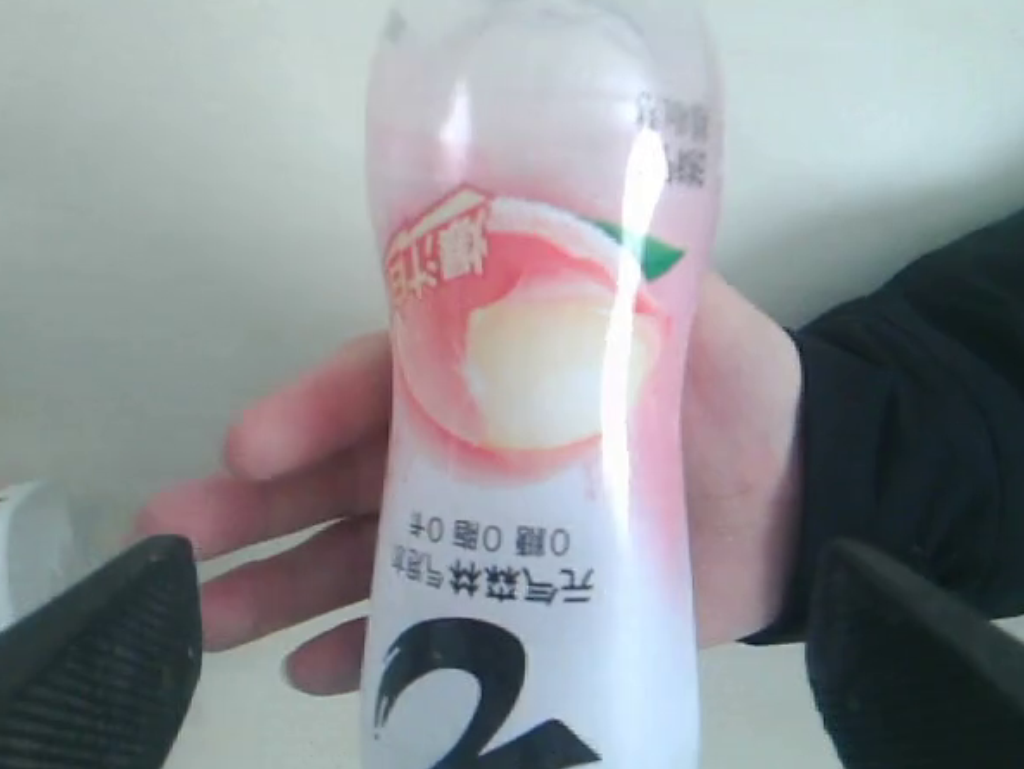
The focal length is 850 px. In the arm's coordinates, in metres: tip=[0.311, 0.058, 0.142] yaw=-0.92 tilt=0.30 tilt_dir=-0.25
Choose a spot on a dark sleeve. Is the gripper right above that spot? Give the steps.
Dark sleeve: pixel (938, 431)
Going straight down, the gripper lands at: (513, 603)
Gap right in the image ≈ 0.111 m
Gap up in the image ≈ 0.009 m
Image right, in the arm's axes = (cos(yaw), sin(yaw)) = (cos(-0.92), sin(-0.92)) = (0.606, -0.796)
Image up, in the arm's axes = (-sin(yaw), cos(yaw)) = (0.796, 0.606)
Move = gap right × image right + gap up × image up = 0.111 × (0.606, -0.796) + 0.009 × (0.796, 0.606) = (0.074, -0.083) m
Goal = tip + move = (0.311, 0.058) + (0.074, -0.083) = (0.385, -0.025) m
Distance to move = √(0.074² + (-0.083)²) = 0.111 m
Lined up (within 0.02 m)? 0.111 ≥ 0.02, so no
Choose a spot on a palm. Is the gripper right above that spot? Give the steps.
Palm: pixel (301, 450)
Going straight down, the gripper lands at: (513, 603)
Gap right in the image ≈ -0.028 m
Gap up in the image ≈ 0.008 m
Image right, in the arm's axes = (cos(yaw), sin(yaw)) = (cos(-0.92), sin(-0.92)) = (0.606, -0.796)
Image up, in the arm's axes = (-sin(yaw), cos(yaw)) = (0.796, 0.606)
Move = gap right × image right + gap up × image up = -0.028 × (0.606, -0.796) + 0.008 × (0.796, 0.606) = (-0.011, 0.027) m
Goal = tip + move = (0.311, 0.058) + (-0.011, 0.027) = (0.300, 0.085) m
Distance to move = √((-0.011)² + 0.027²) = 0.029 m
Lined up (within 0.02 m)? 0.029 ≥ 0.02, so no
